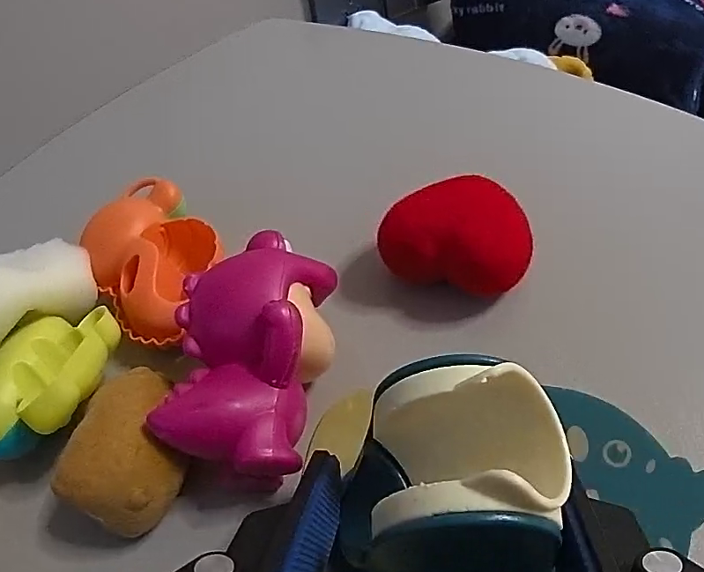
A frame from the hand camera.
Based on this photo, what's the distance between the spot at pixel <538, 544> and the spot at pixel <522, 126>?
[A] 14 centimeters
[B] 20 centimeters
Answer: B
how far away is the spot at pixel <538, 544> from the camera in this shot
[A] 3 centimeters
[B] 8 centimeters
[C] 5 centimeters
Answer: B
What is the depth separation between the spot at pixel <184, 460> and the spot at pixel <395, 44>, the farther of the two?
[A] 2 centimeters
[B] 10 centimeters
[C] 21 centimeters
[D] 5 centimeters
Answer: C
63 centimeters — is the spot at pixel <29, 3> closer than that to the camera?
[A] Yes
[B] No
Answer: A
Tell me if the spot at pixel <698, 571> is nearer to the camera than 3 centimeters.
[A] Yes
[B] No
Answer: B
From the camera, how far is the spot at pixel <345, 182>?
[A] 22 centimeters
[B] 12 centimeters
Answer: A
